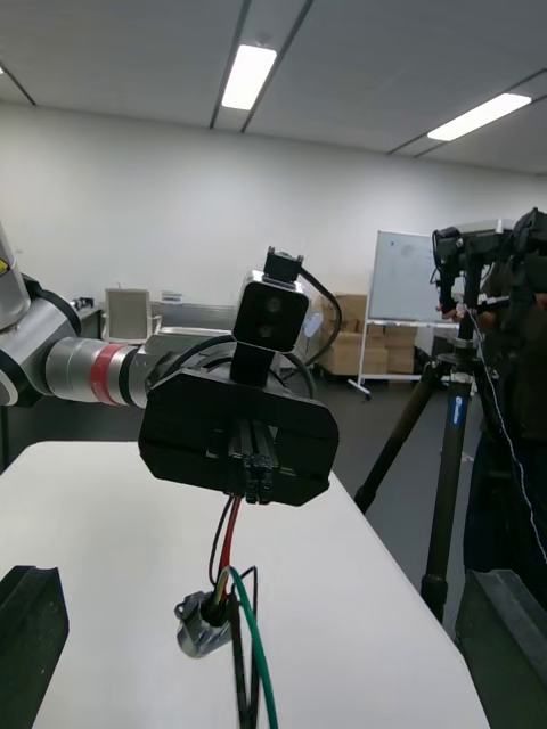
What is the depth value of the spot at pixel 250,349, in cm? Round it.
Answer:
31 cm
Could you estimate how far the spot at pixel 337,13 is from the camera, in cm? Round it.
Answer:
269 cm
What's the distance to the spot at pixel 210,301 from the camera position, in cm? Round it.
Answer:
480 cm
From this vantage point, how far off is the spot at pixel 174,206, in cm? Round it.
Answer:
460 cm
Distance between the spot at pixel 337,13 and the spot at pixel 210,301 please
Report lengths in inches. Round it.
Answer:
109 in
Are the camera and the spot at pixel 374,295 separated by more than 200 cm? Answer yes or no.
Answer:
yes
